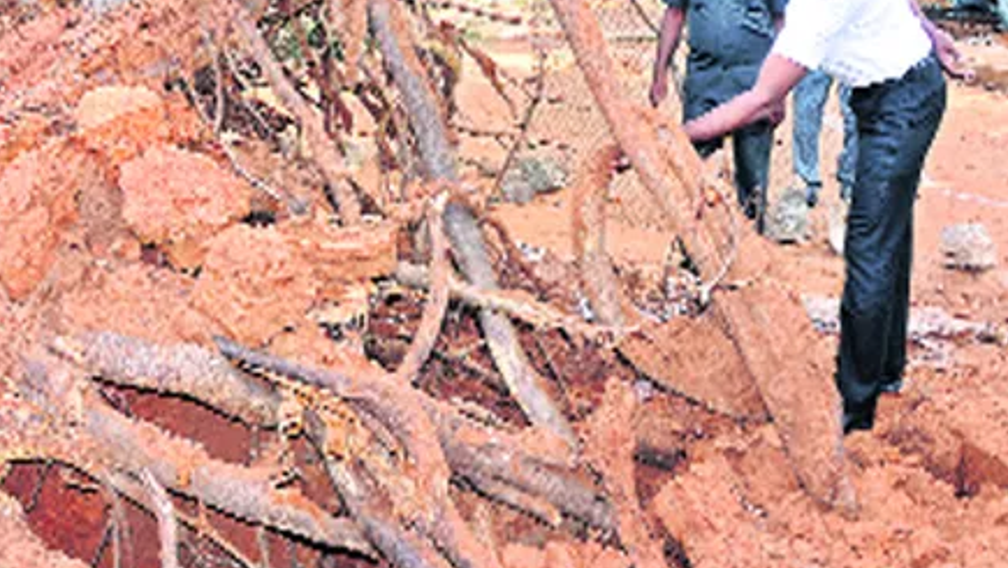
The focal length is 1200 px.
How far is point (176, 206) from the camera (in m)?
2.484
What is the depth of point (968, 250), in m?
5.117
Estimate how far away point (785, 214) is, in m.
5.840
